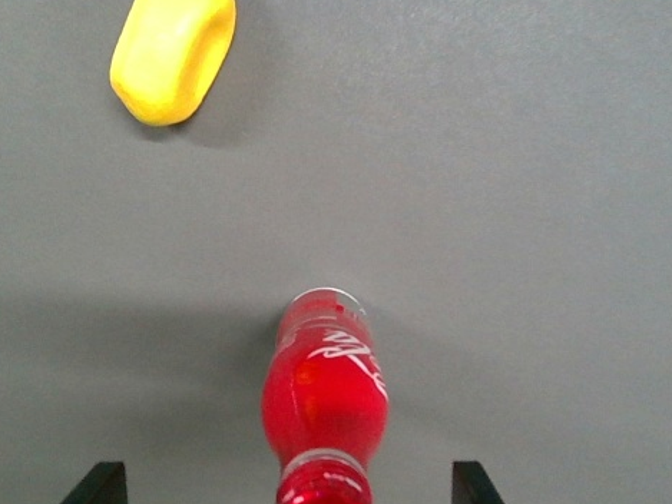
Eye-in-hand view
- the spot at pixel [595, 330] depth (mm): 334
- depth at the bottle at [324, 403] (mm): 191
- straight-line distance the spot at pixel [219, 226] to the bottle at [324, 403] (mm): 151
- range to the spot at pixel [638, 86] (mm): 312
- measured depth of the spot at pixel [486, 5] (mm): 301
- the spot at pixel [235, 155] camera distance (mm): 306
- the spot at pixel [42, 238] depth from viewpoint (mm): 308
